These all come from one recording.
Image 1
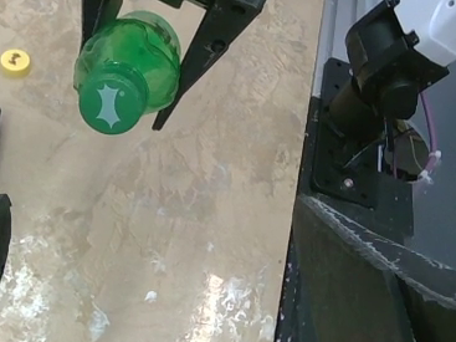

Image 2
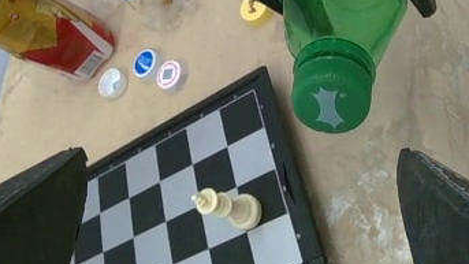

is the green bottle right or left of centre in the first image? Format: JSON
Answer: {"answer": "left"}
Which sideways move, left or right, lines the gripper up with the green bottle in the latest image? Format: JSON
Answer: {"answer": "right"}
